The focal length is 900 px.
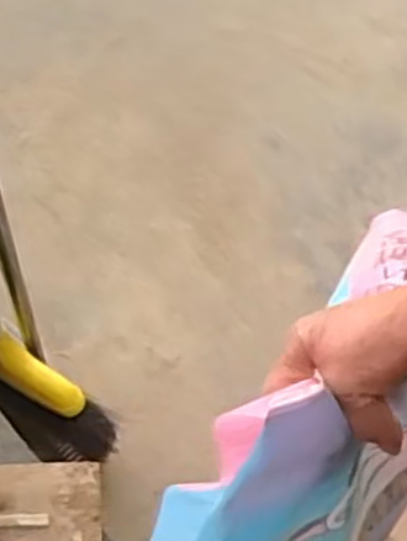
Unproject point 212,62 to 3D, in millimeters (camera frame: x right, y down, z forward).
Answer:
(16, -359, 1533)

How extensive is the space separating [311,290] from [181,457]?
0.298m

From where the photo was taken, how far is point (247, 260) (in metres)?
1.304

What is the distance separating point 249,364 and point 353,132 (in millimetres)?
491

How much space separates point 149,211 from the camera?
1357 millimetres

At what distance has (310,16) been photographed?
1611 millimetres

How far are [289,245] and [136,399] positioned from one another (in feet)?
1.077

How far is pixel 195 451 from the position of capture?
1.158 m

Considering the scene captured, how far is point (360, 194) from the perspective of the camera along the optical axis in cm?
135.3

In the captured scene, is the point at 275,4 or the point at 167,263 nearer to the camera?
the point at 167,263

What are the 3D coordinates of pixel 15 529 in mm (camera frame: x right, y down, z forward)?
(-146, 200, 699)

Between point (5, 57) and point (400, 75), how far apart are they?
2.212 ft

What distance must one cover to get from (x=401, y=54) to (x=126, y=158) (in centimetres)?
53.4

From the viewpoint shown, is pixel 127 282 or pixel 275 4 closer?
pixel 127 282

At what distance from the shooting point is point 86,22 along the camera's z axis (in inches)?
61.01

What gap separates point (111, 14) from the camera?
5.111ft

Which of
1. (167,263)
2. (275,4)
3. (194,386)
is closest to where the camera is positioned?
(194,386)

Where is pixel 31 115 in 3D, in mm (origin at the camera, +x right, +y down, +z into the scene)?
(-276, -249, 1422)

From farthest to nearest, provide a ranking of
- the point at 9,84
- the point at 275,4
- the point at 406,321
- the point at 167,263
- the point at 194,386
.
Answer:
the point at 275,4 → the point at 9,84 → the point at 167,263 → the point at 194,386 → the point at 406,321

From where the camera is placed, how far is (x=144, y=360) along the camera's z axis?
120.9cm

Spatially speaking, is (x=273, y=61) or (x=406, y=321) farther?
(x=273, y=61)

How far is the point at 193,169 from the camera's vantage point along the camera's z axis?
1.422 metres

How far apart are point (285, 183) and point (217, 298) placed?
25.7 cm
